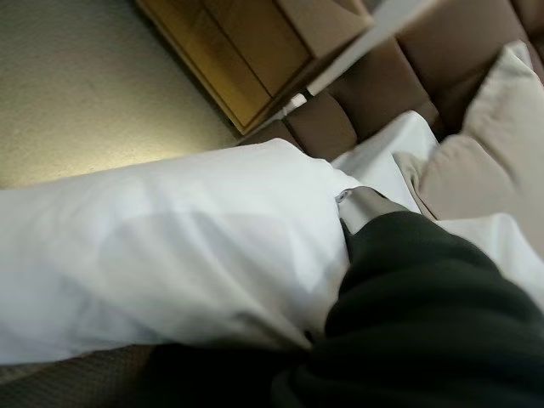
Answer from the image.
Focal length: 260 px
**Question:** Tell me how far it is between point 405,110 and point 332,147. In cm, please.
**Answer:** 20.7cm

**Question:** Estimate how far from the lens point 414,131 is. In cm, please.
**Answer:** 55.0cm

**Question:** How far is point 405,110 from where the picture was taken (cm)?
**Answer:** 64.6cm

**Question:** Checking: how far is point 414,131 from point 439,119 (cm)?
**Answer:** 14.6cm

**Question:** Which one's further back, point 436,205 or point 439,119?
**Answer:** point 439,119

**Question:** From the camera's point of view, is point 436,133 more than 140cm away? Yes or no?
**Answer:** no

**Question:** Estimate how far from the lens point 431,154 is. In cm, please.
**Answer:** 54.3cm

